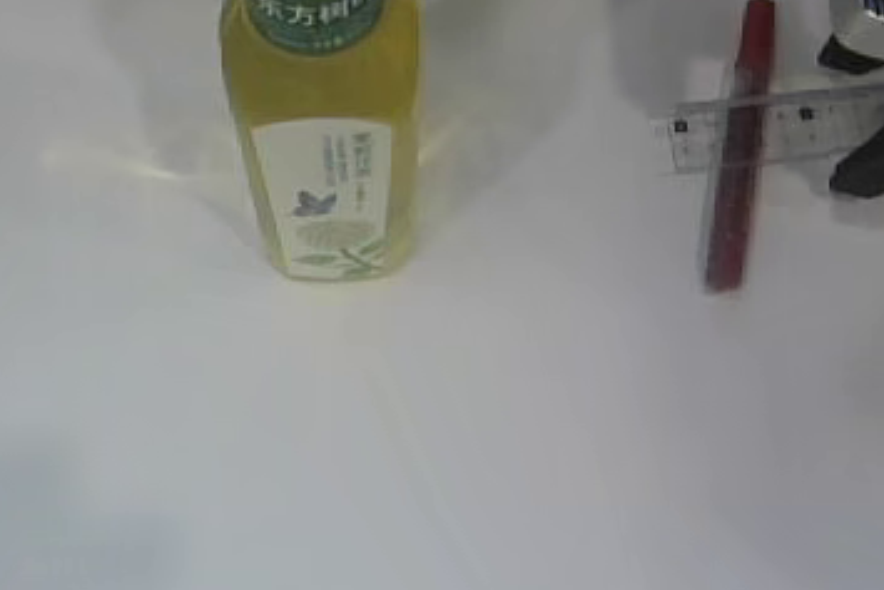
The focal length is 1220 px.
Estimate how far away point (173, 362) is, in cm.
48.2
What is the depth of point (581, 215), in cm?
49.5
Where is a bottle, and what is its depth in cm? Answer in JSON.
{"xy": [319, 31], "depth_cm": 34.2}
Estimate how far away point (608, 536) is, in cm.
45.7
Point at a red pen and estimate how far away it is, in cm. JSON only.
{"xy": [758, 41], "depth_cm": 50.4}
